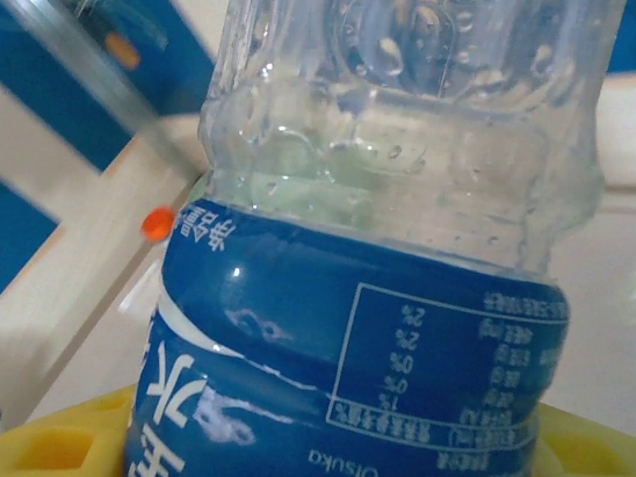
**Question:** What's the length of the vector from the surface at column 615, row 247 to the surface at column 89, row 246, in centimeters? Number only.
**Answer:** 78.3

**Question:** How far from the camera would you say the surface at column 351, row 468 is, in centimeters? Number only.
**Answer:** 4.8

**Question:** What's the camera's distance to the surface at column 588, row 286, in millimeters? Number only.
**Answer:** 421

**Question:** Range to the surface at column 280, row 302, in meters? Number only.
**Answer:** 0.053

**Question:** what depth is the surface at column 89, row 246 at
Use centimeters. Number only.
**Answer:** 80.4

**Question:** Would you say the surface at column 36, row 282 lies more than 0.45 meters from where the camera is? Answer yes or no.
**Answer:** Yes.

